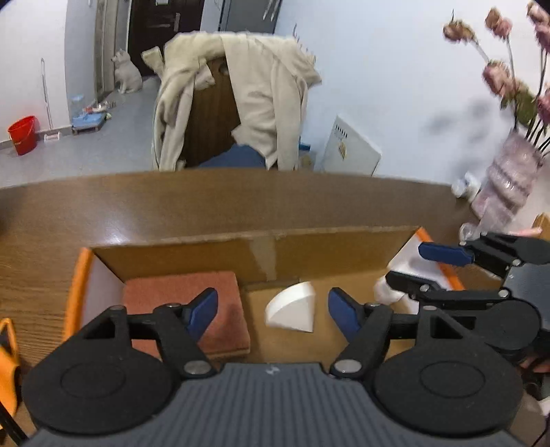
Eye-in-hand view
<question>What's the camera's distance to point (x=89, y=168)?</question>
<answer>1486 mm</answer>
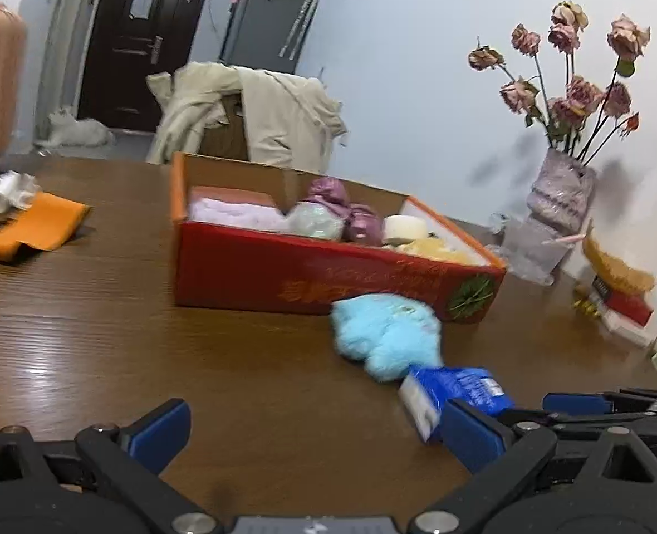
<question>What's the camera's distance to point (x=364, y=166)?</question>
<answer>1819 mm</answer>
